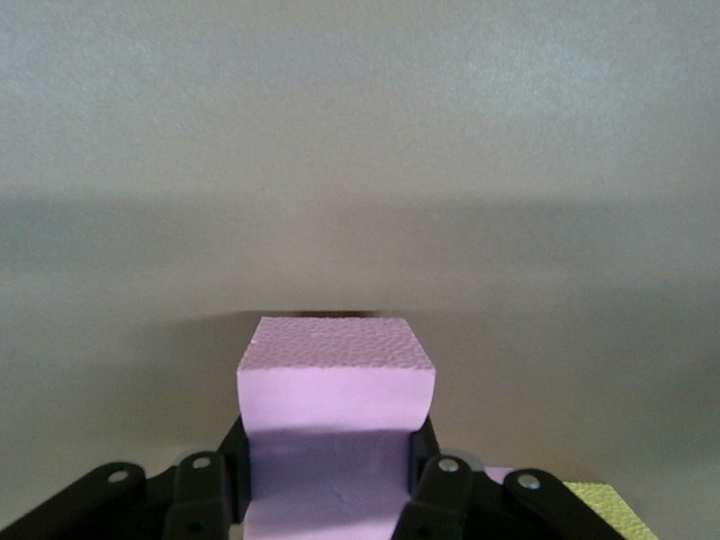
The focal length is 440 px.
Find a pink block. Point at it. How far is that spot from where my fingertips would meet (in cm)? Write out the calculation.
Where the fingertips would meet: pixel (336, 439), depth: about 16.4 cm
Pink block: pixel (335, 390), depth: about 12.9 cm
Ahead = object depth - fingertip depth = 12.9 - 16.4 = -3.5 cm
Right of the fingertips: about 0.2 cm
Down from the fingertips: about -2.8 cm
Total distance = sqrt(ahead^2 + right^2 + down^2) = sqrt((-3.5)^2 + 0.2^2 + (-2.8)^2) = 4.5 cm
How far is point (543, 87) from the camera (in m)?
0.182
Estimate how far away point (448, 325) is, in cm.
21.1
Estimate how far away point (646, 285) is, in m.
0.215
